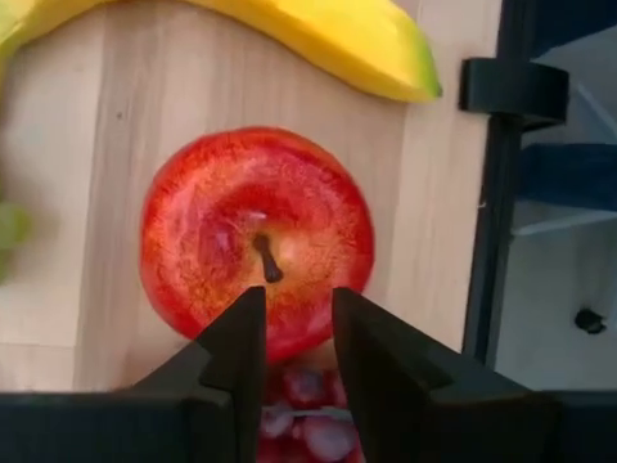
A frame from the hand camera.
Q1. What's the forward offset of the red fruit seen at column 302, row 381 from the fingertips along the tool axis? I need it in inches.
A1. 1.5 inches.

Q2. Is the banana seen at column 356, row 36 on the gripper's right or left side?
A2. Right.

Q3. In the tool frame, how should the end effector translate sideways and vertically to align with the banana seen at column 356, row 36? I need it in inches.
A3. 1.1 inches right; 2.9 inches up.

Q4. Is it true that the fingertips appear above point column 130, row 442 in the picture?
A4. Yes.

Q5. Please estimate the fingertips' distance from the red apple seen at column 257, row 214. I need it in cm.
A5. 3.4 centimeters.

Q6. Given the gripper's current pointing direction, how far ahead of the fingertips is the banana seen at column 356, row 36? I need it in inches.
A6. 3.3 inches.

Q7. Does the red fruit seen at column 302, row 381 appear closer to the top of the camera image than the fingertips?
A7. No.

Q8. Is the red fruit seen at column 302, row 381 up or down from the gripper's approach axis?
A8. Down.

